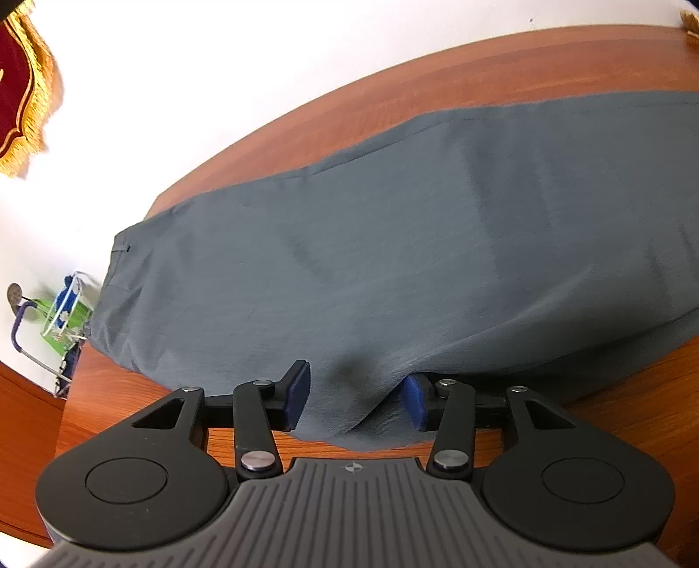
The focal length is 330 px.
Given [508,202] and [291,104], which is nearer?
[508,202]

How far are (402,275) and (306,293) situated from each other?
63 mm

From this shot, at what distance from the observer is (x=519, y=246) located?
0.153 m

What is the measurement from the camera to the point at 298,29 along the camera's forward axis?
398 mm

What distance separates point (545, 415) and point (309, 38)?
0.581m

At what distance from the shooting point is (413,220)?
195mm

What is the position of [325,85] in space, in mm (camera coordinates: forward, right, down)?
(502, -57, -371)

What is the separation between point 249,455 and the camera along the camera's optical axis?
62 millimetres

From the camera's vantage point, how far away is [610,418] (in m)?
0.109

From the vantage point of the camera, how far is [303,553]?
0.037 meters

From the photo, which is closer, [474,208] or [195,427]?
[195,427]

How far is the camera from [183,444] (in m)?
0.061

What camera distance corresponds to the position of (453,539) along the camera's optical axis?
39mm

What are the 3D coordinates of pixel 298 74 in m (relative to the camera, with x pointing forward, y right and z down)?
(0.481, -0.103, -0.385)

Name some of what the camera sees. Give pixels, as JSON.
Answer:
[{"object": "wooden table", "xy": [524, 74]}]

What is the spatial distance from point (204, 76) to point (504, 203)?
23.17 inches

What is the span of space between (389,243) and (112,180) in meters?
0.867

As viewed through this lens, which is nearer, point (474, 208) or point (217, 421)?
point (217, 421)
